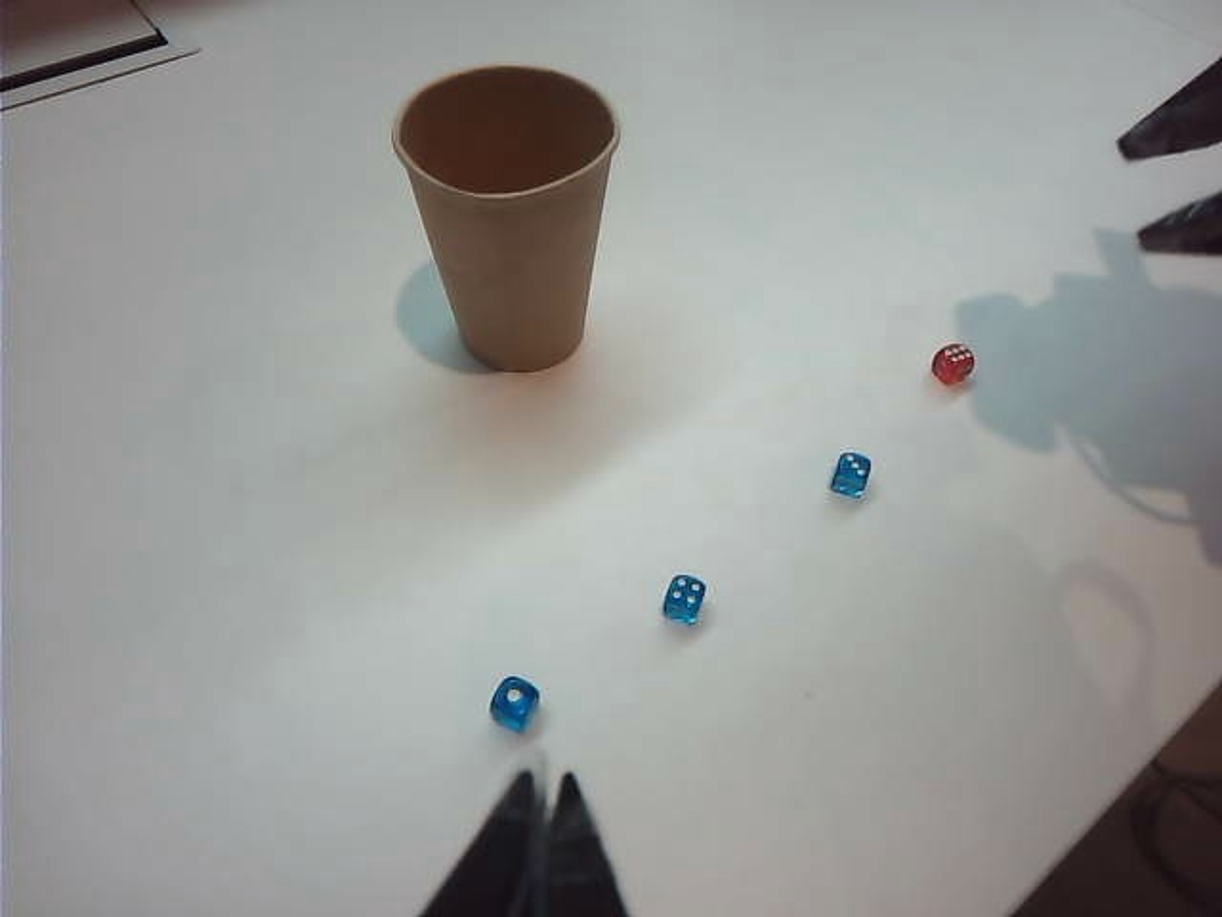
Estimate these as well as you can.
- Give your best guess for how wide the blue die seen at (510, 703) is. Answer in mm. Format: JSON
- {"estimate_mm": 14}
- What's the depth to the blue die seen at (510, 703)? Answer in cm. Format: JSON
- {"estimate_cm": 25.6}
